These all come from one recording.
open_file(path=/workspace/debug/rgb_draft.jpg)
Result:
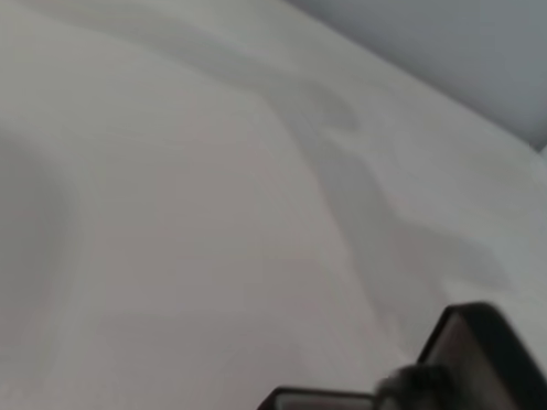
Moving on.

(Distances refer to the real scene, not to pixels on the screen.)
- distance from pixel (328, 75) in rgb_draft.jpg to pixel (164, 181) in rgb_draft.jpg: 0.293 m
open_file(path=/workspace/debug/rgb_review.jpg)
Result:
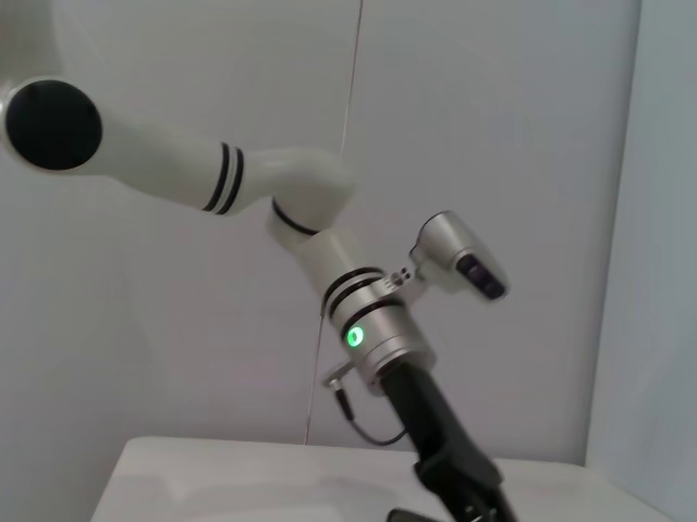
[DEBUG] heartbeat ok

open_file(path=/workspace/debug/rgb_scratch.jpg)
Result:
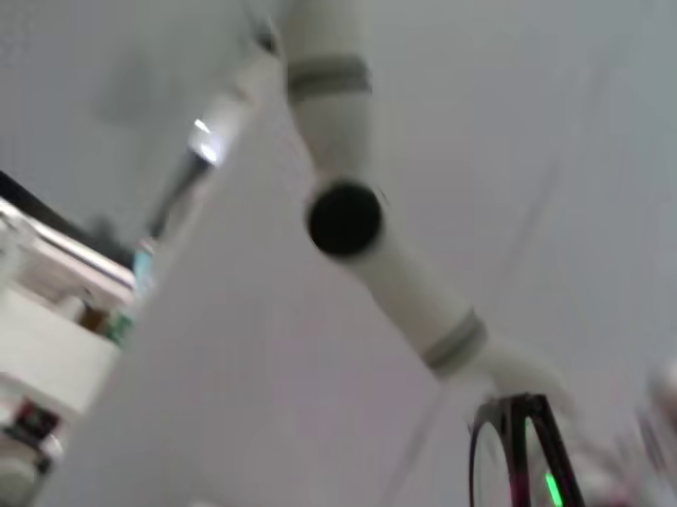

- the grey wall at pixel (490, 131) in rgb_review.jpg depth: 0.852 m
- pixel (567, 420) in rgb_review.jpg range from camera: 0.927 m
